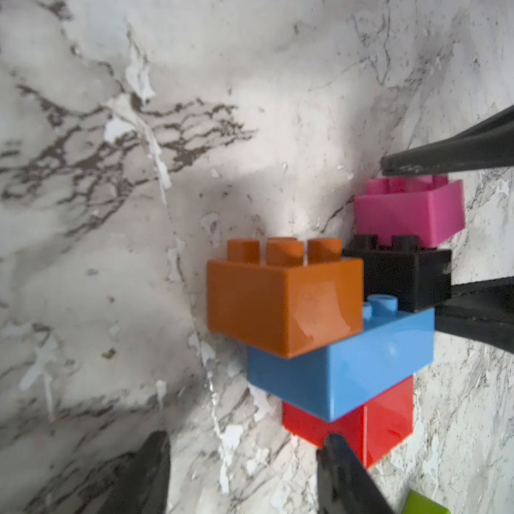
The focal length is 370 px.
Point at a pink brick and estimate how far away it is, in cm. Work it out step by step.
Location: (417, 204)
Opposite edges: (355, 214), (464, 210)
Size in pixels = √((464 − 355)² + (214 − 210)²) = 109 px
Real size ≈ 4.0 cm
Depth = focal length × real size ÷ size in pixels = 370 × 4.0 ÷ 109 = 13.6 cm
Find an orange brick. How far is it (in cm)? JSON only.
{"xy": [285, 306], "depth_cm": 8.4}
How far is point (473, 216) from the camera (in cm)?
24.6
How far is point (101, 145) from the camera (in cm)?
8.7
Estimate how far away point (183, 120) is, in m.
0.101
